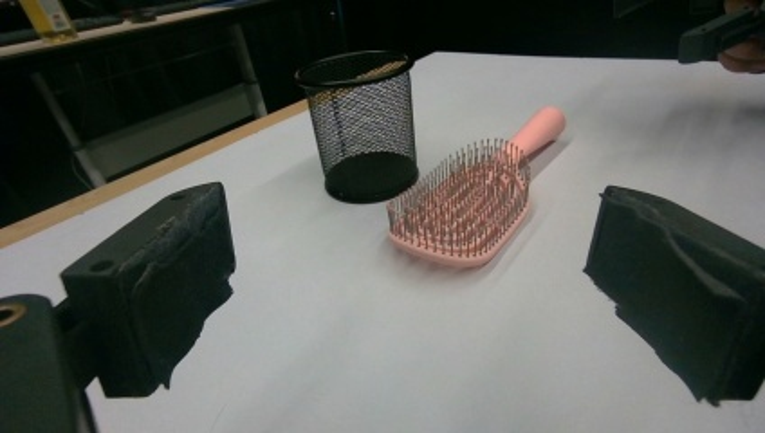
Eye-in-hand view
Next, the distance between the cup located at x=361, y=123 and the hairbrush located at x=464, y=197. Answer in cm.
9.0 cm.
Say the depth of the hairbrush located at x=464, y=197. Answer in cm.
27.3 cm.
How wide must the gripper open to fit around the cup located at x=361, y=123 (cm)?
7.5 cm.
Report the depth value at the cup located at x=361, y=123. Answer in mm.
282 mm.
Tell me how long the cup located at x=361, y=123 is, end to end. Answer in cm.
12.7 cm.
